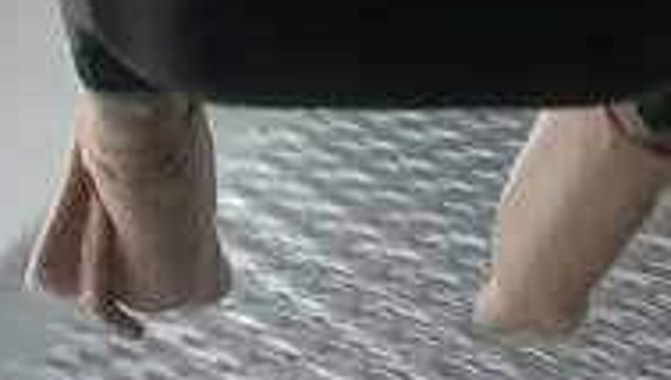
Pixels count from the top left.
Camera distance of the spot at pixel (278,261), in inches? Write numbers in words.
Eighteen inches
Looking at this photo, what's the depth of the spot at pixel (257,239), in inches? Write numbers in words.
Eighteen inches
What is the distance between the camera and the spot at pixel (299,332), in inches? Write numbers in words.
Seventeen inches
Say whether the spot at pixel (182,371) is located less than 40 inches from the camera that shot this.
Yes
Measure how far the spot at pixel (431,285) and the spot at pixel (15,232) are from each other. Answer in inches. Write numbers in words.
Seven inches
